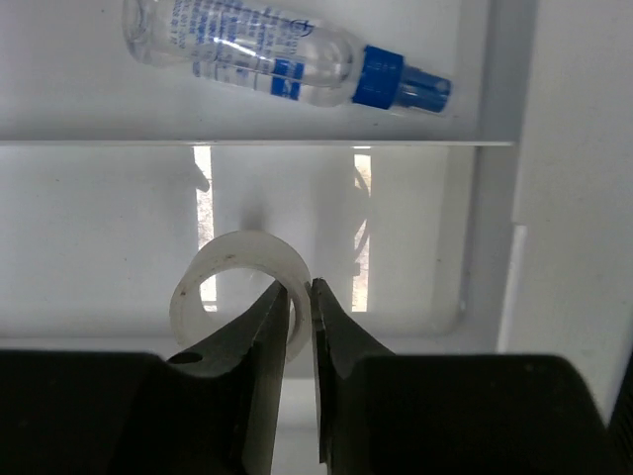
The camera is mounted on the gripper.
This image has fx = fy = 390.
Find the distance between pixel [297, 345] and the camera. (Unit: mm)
~145 mm
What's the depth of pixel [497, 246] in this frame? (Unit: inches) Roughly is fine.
~7 in
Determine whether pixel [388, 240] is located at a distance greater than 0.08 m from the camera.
yes
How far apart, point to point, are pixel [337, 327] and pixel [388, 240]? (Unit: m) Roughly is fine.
~0.10 m
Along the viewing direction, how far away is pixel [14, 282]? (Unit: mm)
~196 mm
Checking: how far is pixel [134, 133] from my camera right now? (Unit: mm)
~177 mm
